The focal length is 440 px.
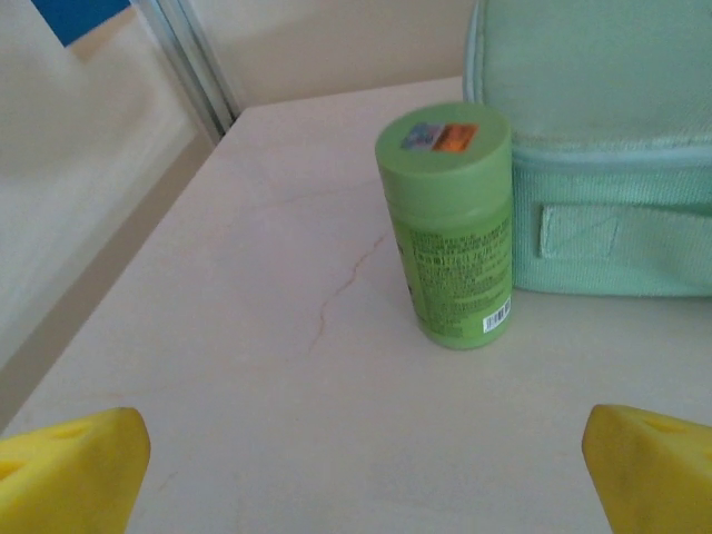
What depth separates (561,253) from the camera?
0.202 metres

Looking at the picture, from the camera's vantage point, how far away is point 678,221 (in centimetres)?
16.8

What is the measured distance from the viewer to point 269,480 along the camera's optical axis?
0.648 ft

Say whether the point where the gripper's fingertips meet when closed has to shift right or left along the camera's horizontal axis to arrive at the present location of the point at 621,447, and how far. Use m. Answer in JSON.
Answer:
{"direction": "right", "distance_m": 0.048}

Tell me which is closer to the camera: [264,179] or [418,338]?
[418,338]

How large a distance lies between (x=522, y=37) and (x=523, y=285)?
133 millimetres

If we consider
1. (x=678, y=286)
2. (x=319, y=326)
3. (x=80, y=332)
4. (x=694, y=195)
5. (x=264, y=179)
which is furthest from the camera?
(x=264, y=179)

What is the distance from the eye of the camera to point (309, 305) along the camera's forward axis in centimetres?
26.5

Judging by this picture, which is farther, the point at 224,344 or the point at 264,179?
the point at 264,179

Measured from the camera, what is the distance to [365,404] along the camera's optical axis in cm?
21.1

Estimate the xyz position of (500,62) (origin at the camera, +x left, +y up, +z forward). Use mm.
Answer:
(-73, 104, 222)

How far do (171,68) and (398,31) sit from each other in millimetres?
239

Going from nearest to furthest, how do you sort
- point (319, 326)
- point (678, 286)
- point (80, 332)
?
1. point (678, 286)
2. point (319, 326)
3. point (80, 332)

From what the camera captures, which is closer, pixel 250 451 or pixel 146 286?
pixel 250 451

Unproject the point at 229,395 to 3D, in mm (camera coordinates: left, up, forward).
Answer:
(68, -70, 235)

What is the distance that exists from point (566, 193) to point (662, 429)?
123 mm

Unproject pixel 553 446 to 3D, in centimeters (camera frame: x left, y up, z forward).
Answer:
(-8.0, -7.4, 17.7)

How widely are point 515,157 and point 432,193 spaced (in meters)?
0.048

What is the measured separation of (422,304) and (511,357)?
0.164 ft

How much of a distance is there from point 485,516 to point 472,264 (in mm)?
97

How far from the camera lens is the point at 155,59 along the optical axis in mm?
437

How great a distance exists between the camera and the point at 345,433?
20.4cm

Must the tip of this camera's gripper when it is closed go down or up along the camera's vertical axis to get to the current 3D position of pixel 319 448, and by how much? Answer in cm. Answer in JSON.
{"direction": "down", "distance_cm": 5.0}

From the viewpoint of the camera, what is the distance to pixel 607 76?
18.9 cm

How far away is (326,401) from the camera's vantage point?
0.218 m

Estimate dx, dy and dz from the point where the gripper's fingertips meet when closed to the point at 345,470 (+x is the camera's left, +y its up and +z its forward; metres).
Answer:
(0.006, -0.055, 0.098)

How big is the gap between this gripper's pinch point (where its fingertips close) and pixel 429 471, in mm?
107
